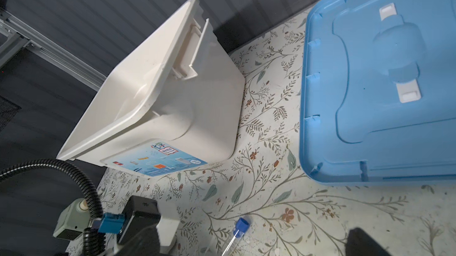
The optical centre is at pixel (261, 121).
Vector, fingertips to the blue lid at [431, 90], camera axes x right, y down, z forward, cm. (18.6, -8.0, 12.0)
